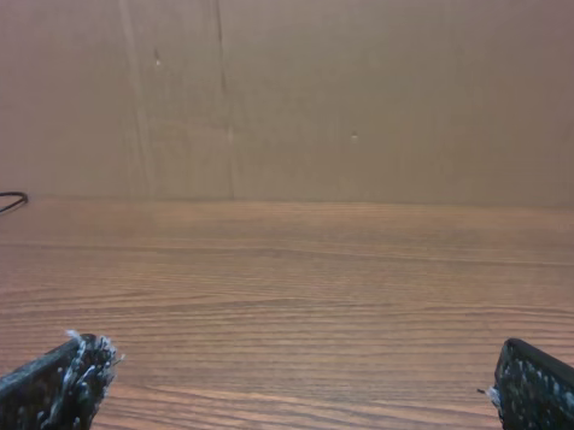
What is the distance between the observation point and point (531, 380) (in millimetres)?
78

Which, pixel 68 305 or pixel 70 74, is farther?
pixel 70 74

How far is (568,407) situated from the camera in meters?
0.067

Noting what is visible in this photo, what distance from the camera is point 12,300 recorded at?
433 mm

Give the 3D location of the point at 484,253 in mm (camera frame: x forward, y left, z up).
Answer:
(474, -246, -48)

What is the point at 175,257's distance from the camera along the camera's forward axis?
501mm

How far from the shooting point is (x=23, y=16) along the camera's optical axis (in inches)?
22.96

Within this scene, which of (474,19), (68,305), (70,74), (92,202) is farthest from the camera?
(92,202)

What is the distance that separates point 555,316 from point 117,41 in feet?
2.148

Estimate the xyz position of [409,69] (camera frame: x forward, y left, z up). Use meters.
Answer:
(0.539, -0.172, 0.205)

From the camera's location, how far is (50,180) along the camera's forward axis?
69.5cm

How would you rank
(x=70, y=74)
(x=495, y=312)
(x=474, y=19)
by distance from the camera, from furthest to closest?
(x=70, y=74)
(x=474, y=19)
(x=495, y=312)

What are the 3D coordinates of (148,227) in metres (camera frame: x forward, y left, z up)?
(0.579, 0.199, -0.017)

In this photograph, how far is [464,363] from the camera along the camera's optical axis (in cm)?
32.2

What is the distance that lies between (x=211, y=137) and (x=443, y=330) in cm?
43.8

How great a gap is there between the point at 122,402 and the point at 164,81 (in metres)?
0.454

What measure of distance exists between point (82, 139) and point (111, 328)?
392 mm

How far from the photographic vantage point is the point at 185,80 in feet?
1.934

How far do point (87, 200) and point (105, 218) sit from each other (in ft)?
0.316

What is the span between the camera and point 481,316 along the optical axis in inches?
14.68

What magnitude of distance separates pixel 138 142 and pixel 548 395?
65.7cm

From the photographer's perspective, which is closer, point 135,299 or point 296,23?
point 135,299

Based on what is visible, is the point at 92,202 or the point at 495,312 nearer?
the point at 495,312
